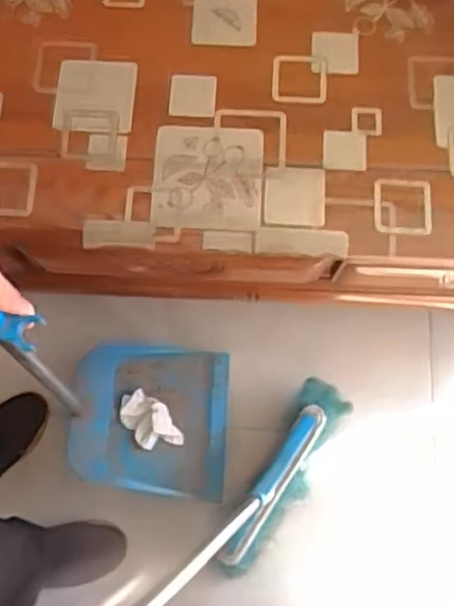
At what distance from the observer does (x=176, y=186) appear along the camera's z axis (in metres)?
0.811

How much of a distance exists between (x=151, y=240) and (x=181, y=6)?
313mm

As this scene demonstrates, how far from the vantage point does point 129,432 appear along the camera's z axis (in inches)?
46.66

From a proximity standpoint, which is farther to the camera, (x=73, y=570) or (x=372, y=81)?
(x=73, y=570)

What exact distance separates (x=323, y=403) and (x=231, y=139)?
1.686 feet

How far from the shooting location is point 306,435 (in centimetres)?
110.4

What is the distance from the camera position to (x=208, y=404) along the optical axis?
1.214 meters

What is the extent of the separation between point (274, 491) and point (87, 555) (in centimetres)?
32.9

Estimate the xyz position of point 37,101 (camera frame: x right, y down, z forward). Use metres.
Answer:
(-0.240, -0.255, 0.839)

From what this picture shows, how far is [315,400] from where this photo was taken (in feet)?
3.793

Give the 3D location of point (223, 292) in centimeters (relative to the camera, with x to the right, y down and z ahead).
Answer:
(-0.5, -1.8, 106.1)

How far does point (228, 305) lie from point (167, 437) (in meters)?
0.242

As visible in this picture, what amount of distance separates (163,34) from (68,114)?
0.525 feet

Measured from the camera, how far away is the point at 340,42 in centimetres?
83.6

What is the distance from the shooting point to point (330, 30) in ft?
2.754

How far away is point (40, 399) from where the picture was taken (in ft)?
4.069

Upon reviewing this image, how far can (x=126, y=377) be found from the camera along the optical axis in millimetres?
1174

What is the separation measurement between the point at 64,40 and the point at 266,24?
263 millimetres

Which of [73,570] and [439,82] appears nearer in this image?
[439,82]

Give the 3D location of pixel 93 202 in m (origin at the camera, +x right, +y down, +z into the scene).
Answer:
(-0.160, -0.121, 0.811)

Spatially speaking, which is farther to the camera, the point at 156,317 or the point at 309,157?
the point at 156,317
